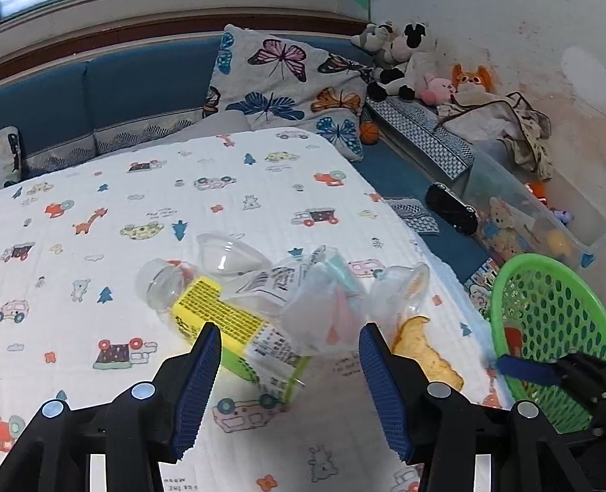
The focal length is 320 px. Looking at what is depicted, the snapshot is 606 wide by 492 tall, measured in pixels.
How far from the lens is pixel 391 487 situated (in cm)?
17.6

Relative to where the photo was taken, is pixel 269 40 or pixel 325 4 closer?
pixel 269 40

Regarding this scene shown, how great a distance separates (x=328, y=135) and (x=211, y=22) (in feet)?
2.48

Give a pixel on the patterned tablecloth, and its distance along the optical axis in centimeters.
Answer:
[28,260], 26.6 centimeters

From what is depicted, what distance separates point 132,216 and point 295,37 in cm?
115.6

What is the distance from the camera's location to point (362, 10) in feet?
4.30

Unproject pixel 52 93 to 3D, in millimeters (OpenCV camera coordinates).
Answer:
(-877, -550, 780)

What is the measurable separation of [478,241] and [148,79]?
1.19m

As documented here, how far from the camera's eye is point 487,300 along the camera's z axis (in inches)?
26.42

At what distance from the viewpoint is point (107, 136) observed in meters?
0.97

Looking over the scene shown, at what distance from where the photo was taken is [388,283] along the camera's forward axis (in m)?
0.24

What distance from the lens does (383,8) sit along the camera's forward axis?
3.932 feet

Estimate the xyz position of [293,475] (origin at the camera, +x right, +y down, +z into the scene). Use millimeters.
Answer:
(-5, 157, 180)

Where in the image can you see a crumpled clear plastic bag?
(320, 301)

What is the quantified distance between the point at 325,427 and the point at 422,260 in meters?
0.21

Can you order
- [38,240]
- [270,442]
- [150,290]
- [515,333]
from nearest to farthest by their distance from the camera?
[270,442] → [150,290] → [38,240] → [515,333]

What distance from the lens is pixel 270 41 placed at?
94.6cm

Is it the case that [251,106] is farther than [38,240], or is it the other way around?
[251,106]

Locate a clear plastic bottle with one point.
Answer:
[226,317]

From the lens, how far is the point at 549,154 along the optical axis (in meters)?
0.75

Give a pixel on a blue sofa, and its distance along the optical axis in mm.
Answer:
(122, 99), 918 mm
